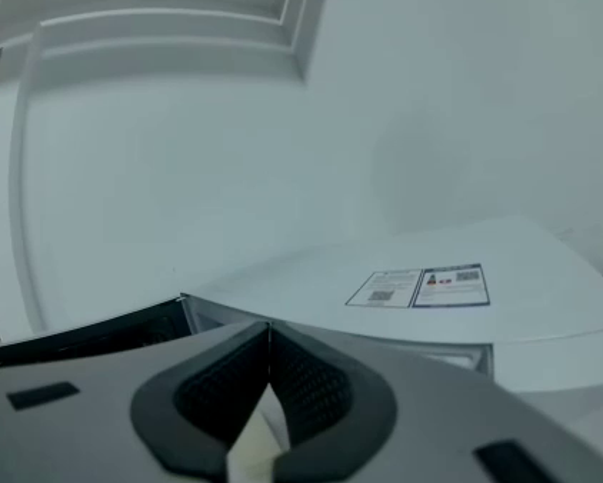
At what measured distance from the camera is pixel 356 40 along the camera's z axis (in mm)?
437

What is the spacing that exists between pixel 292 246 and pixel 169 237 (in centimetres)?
30.7

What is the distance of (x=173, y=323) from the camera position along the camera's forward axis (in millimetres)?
262

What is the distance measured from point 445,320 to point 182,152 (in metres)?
0.542

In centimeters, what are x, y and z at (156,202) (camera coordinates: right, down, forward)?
(-31.4, -8.0, 40.1)

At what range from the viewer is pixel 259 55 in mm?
554

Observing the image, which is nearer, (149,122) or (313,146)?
(149,122)

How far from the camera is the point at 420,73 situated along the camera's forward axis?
365mm

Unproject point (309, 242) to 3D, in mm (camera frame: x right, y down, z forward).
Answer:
(22, 2, 608)

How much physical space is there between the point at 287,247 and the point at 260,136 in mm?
315

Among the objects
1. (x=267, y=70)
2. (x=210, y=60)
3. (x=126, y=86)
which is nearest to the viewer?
(x=126, y=86)

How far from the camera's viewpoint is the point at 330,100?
575 mm

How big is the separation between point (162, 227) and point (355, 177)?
51.7 centimetres

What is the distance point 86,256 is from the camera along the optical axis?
317 millimetres

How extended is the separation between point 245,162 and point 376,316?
1.645 ft

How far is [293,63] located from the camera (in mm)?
625

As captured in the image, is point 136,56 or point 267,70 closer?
point 136,56

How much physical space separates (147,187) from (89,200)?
13.3 cm

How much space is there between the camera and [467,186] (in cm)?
37.9

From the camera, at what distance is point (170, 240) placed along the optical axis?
0.417 m

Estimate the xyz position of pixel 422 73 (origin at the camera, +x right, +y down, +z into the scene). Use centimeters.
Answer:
(27.4, -34.8, 36.2)

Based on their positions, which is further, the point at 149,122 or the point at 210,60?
the point at 210,60

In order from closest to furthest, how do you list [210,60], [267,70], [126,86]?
[126,86], [210,60], [267,70]
